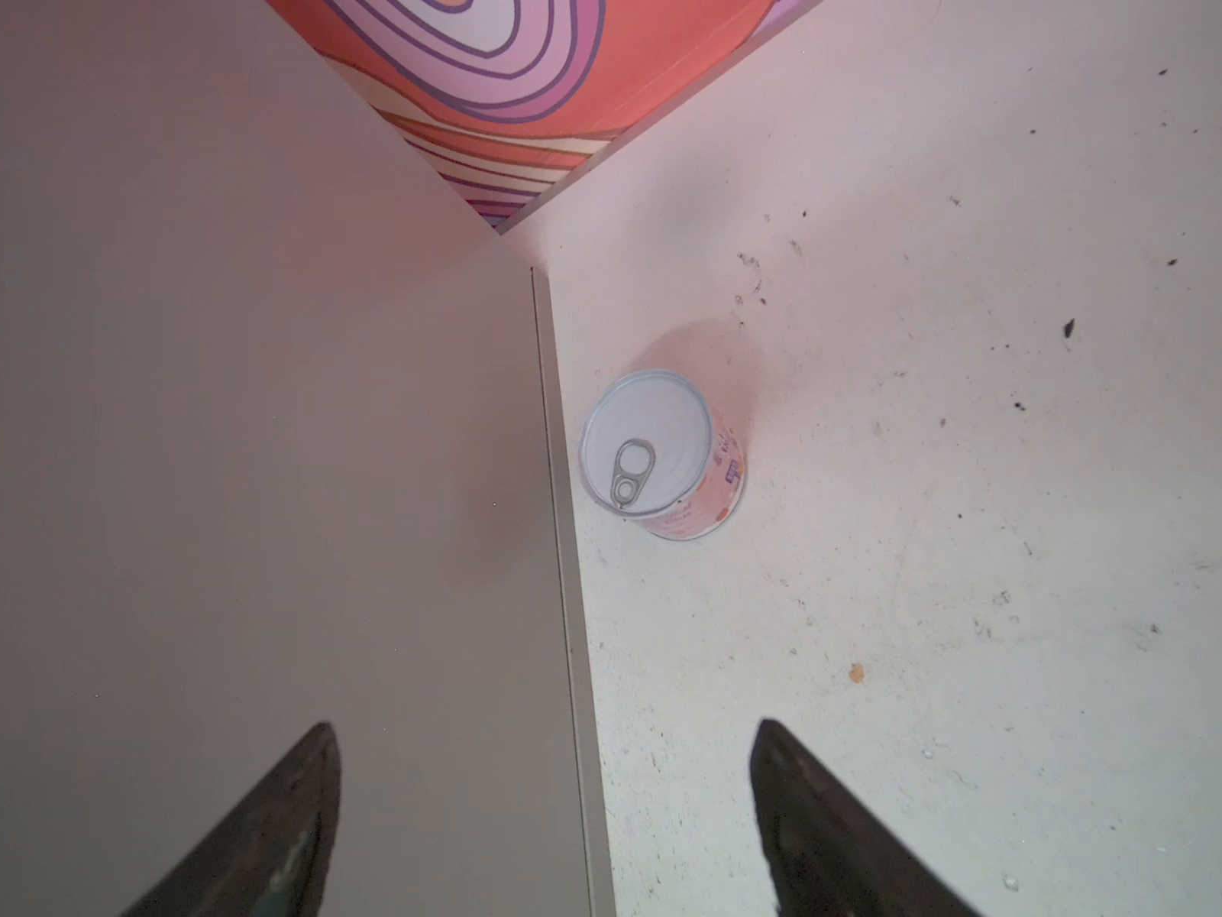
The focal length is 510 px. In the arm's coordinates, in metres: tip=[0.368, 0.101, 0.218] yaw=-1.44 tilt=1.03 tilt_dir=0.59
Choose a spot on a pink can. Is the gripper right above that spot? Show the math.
Pink can: pixel (658, 453)
Going straight down, the gripper lands at: (783, 712)
Error right in the picture ≈ -0.026 m
Error up in the picture ≈ 0.112 m
Picture right, in the arm's axes = (cos(yaw), sin(yaw)) = (cos(-1.44), sin(-1.44)) = (0.130, -0.991)
Picture up, in the arm's axes = (-sin(yaw), cos(yaw)) = (0.991, 0.130)
Move = error right × picture right + error up × picture up = -0.026 × (0.130, -0.991) + 0.112 × (0.991, 0.130) = (0.108, 0.040) m
New position = tip + move = (0.368, 0.101) + (0.108, 0.040) = (0.476, 0.141) m
Length of the move = √(0.108² + 0.040²) = 0.115 m
Lined up (within 0.02 m)? 0.115 ≥ 0.02, so no
